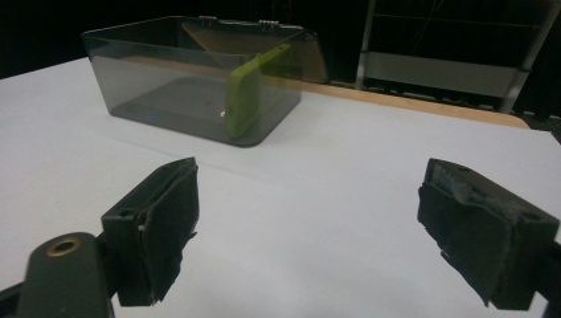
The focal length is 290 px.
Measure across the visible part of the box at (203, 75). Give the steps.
Actual span ≈ 25.3 cm
Opposite edges: (91, 57), (300, 91)
Span in pixels = √((300 − 91)² + (91 − 57)²) = 212 px
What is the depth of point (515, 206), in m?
0.066
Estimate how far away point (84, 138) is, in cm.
32.7
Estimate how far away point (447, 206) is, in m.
0.082
